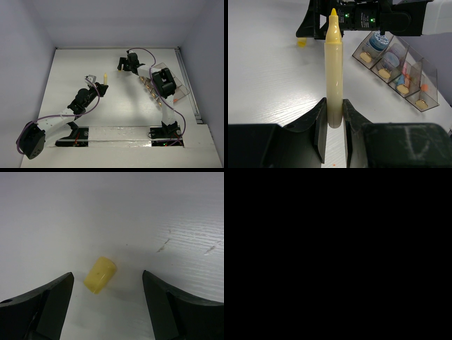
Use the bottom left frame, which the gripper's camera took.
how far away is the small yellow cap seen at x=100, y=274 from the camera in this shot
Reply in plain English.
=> Somewhere near 155 millimetres.
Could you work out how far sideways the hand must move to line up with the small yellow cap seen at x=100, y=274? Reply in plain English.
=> It comes to 9 millimetres left.
